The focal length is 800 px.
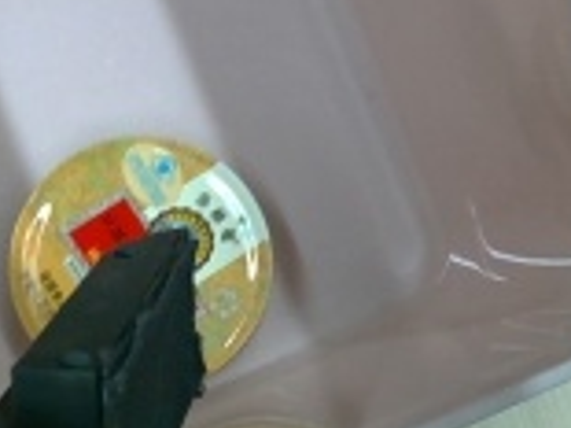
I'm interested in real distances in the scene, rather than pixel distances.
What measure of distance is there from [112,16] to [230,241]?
82mm

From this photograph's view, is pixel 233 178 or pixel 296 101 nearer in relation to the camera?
pixel 233 178

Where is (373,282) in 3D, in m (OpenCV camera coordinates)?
(0.028, 0.021, 0.246)

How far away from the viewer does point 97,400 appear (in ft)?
0.23

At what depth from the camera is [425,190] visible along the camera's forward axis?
0.798 feet

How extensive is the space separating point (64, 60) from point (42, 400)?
19.1 centimetres

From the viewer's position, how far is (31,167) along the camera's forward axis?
9.48 inches

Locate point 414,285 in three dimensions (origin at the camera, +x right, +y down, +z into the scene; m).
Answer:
(0.041, 0.022, 0.247)

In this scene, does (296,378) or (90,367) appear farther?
(296,378)

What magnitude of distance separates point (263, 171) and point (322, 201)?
0.02m

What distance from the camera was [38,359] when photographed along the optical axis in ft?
0.23

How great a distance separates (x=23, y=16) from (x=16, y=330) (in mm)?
93

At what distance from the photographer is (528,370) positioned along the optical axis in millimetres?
123

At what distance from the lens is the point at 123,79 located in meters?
0.25

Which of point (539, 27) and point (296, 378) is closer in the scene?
point (539, 27)

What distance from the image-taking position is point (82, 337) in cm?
7.4

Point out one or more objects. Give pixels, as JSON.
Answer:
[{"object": "red label", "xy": [104, 230]}]

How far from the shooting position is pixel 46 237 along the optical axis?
215mm
